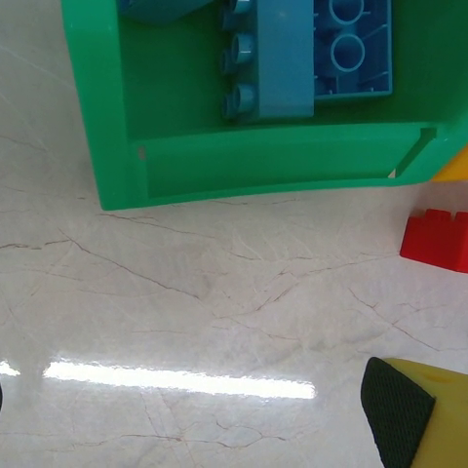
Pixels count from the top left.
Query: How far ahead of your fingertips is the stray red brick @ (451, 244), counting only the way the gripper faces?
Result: About 6.8 cm.
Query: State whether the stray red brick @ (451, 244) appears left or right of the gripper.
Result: The answer is right.
